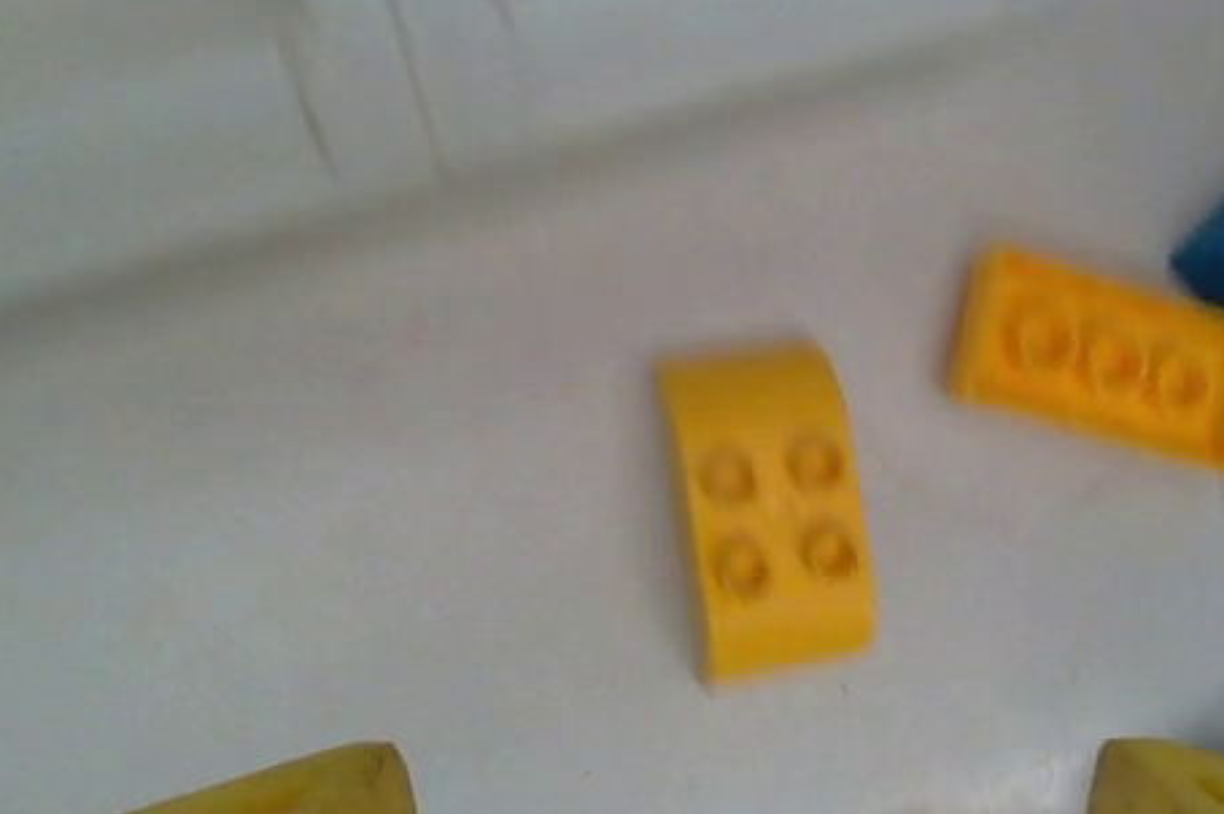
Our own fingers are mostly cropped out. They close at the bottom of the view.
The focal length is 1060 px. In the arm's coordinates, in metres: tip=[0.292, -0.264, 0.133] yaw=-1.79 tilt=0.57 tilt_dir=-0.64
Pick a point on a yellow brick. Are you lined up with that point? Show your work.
Yellow brick: pixel (767, 510)
Where the gripper would land: (601, 628)
Offset right in the picture ≈ 0.027 m
Offset up in the picture ≈ 0.021 m
Picture right, in the arm's axes = (cos(yaw), sin(yaw)) = (cos(-1.79), sin(-1.79)) = (-0.217, -0.976)
Picture up, in the arm's axes = (-sin(yaw), cos(yaw)) = (0.976, -0.217)
Move = offset right * picture right + offset up * picture up = 0.027 * (-0.217, -0.976) + 0.021 * (0.976, -0.217) = (0.015, -0.031) m
Target = tip + move = (0.292, -0.264) + (0.015, -0.031) = (0.307, -0.295) m
Length of the move = sqrt(0.015^2 + (-0.031)^2) = 0.034 m
Lined up (within 0.02 m)? 0.034 >= 0.02, so no
